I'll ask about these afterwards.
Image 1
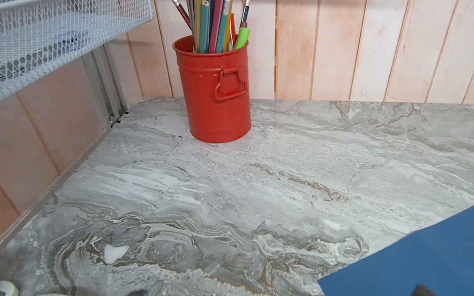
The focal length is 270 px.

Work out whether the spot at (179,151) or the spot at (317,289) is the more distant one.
The spot at (179,151).

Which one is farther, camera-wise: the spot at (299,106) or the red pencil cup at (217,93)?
The spot at (299,106).

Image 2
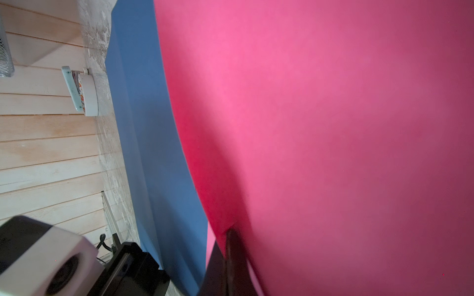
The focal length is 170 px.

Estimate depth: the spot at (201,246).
12.2cm.

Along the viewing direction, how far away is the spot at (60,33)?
43.8cm.

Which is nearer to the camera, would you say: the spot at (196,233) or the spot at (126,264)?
The spot at (196,233).

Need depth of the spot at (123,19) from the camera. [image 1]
34.8cm.

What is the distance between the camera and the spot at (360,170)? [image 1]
30.0cm.

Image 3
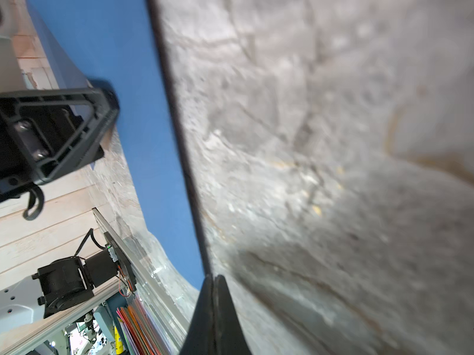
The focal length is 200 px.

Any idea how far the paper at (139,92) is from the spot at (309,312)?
11.9cm.

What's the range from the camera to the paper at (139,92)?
9.9cm.

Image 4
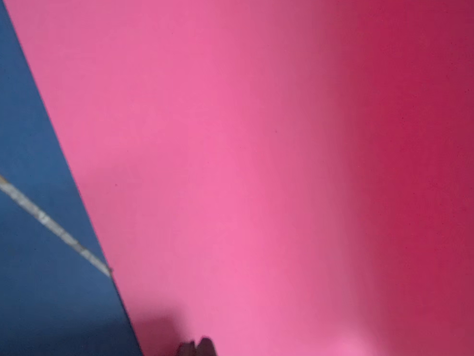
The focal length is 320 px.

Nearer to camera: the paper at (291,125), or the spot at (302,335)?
The paper at (291,125).

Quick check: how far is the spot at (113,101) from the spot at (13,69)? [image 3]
9.8cm.

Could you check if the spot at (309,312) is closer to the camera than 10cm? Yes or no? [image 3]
Yes.

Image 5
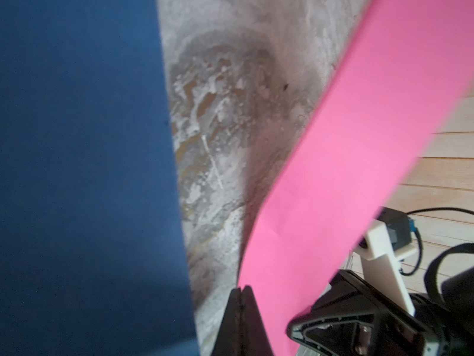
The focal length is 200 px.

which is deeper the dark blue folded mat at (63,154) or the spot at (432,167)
The spot at (432,167).

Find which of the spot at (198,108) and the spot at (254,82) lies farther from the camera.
The spot at (254,82).

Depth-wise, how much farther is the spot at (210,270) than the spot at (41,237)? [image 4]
3.2cm.

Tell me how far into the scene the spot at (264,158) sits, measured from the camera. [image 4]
10.7cm.

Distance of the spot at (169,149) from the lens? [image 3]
10.0cm.

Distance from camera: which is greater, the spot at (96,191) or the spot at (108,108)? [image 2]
The spot at (96,191).

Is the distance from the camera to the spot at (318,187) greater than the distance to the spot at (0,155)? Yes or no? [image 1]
No.

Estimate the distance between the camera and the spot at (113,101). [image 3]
13.1cm.

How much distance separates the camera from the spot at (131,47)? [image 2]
15.3cm.

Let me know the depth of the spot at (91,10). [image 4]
6.8cm.

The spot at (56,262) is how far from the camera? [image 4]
6.8cm.

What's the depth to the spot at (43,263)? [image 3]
56.1cm.

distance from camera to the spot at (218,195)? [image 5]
9.5cm.

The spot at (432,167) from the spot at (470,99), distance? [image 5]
14.1cm.

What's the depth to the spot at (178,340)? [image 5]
8.5cm.

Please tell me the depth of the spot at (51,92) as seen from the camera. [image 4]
6.5cm.

